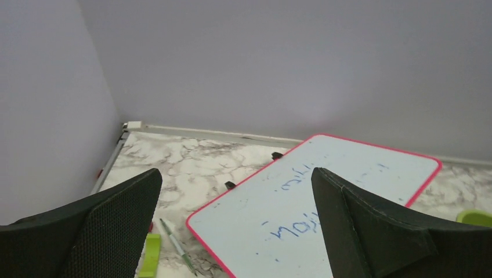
whats the distance to the whiteboard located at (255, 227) from the gripper fingers
Give it in inches. Number only. 12.1
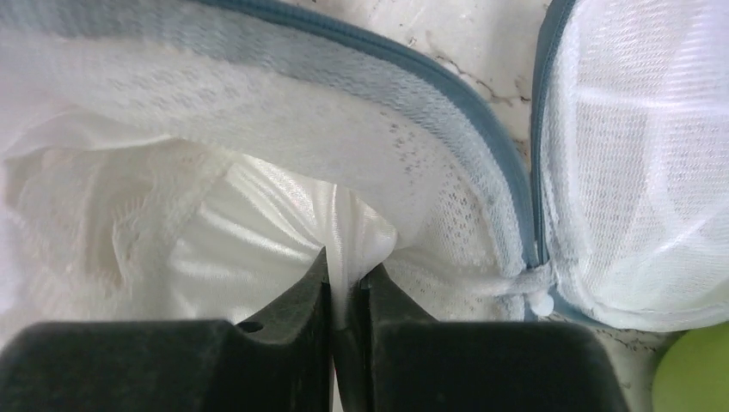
whats the distance to the laundry bag located at (234, 136) from the gripper fingers
Give it in inches. Number only. 2.5
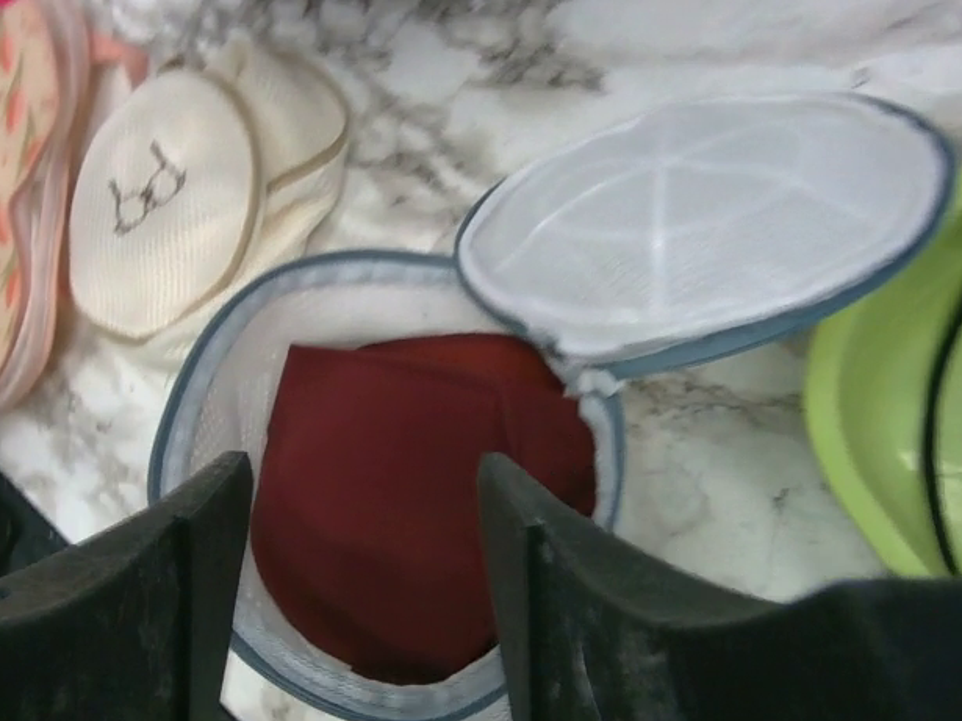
whats the distance to the lime-green plastic tub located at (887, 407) from the gripper fingers
Give it in inches. Number only. 8.9
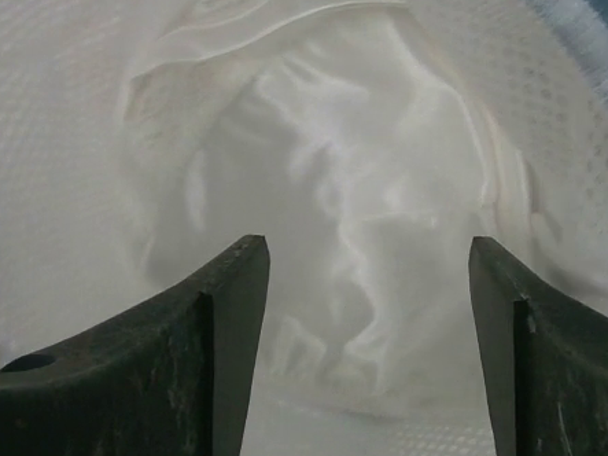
whats the distance to the laundry bag located at (201, 41) from the gripper fingers
Give it in inches. Number only. 3.8
